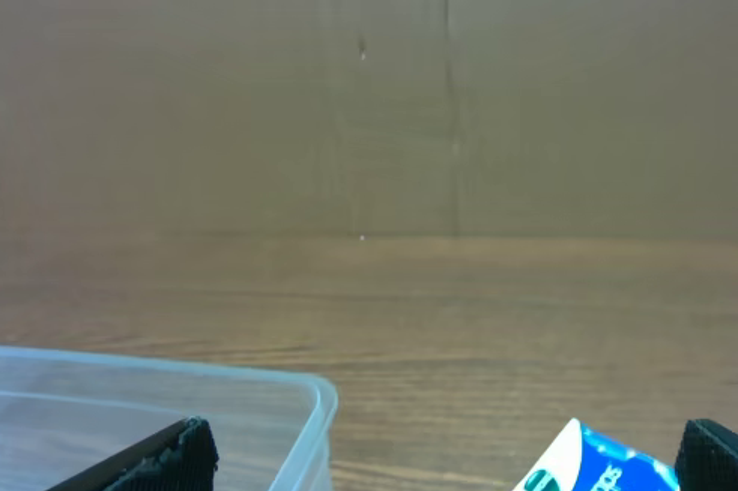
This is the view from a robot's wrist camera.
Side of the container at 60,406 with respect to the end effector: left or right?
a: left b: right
a
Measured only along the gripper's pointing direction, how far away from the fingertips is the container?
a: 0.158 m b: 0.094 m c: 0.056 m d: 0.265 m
a
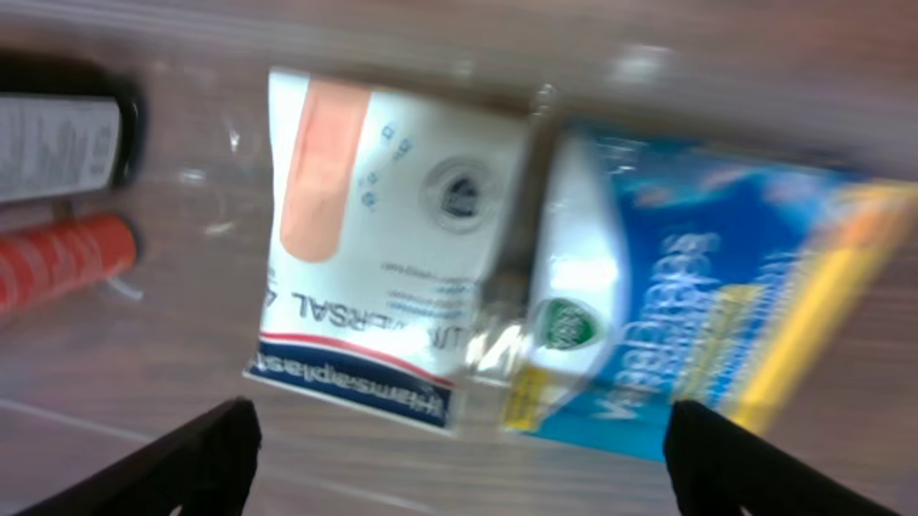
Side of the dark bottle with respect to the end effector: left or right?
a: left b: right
a
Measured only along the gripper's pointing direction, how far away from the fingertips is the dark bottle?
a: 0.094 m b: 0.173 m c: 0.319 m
a
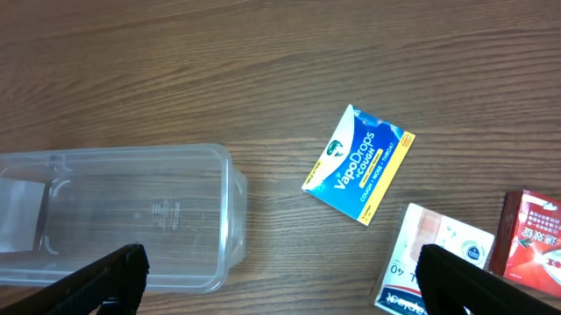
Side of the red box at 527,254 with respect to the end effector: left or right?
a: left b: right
b
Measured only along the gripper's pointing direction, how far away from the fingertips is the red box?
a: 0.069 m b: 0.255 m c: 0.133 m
c
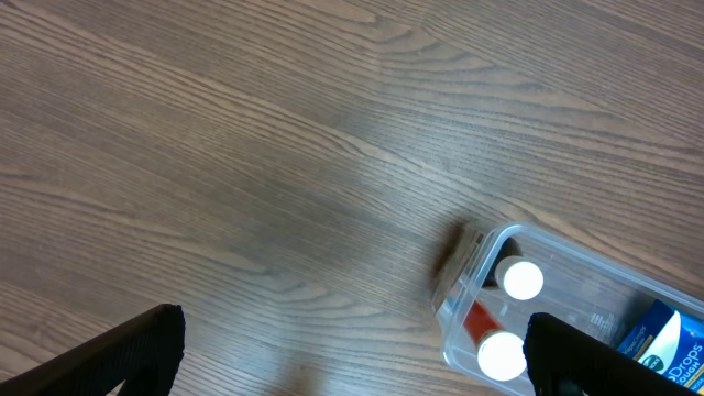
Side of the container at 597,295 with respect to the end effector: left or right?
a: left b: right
b
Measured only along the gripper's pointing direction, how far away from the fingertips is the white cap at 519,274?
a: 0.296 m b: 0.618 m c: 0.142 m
c
